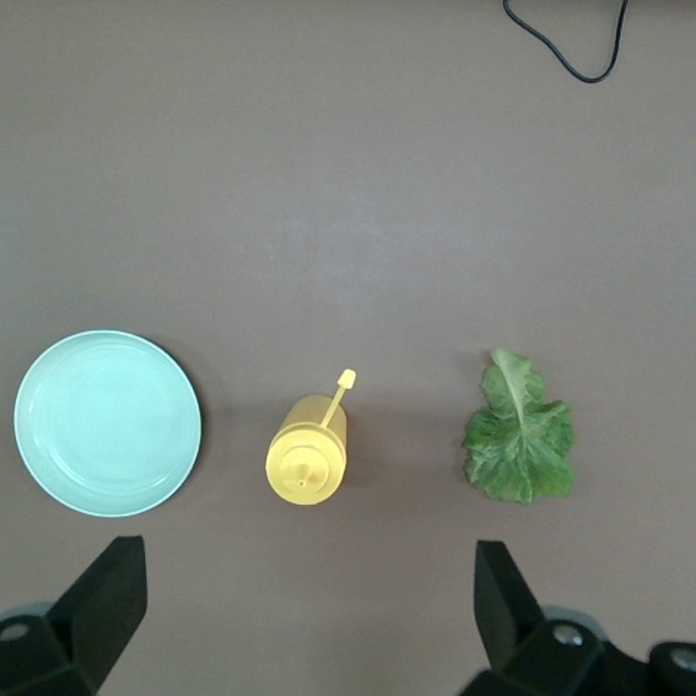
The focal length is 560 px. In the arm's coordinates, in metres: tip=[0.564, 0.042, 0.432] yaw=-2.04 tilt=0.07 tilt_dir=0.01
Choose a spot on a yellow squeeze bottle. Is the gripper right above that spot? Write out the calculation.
Yellow squeeze bottle: pixel (306, 463)
Going straight down, the gripper lands at: (353, 386)
Offset right in the image ≈ -0.032 m
Offset up in the image ≈ -0.040 m
Image right, in the arm's axes = (cos(yaw), sin(yaw)) = (cos(-2.04), sin(-2.04)) = (-0.452, -0.892)
Image up, in the arm's axes = (-sin(yaw), cos(yaw)) = (0.892, -0.452)
Move = offset right × image right + offset up × image up = -0.032 × (-0.452, -0.892) + (-0.040) × (0.892, -0.452) = (-0.021, 0.047) m
Goal = tip + move = (0.564, 0.042) + (-0.021, 0.047) = (0.543, 0.089) m
Distance to move = √((-0.021)² + 0.047²) = 0.051 m
Lined up (within 0.02 m)? 0.051 ≥ 0.02, so no
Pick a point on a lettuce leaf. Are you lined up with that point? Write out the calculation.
Lettuce leaf: pixel (518, 438)
Going straight down, the gripper lands at: (353, 386)
Offset right in the image ≈ 0.169 m
Offset up in the image ≈ -0.052 m
Image right, in the arm's axes = (cos(yaw), sin(yaw)) = (cos(-2.04), sin(-2.04)) = (-0.452, -0.892)
Image up, in the arm's axes = (-sin(yaw), cos(yaw)) = (0.892, -0.452)
Move = offset right × image right + offset up × image up = 0.169 × (-0.452, -0.892) + (-0.052) × (0.892, -0.452) = (-0.123, -0.127) m
Goal = tip + move = (0.564, 0.042) + (-0.123, -0.127) = (0.441, -0.085) m
Distance to move = √((-0.123)² + (-0.127)²) = 0.177 m
Lined up (within 0.02 m)? 0.177 ≥ 0.02, so no
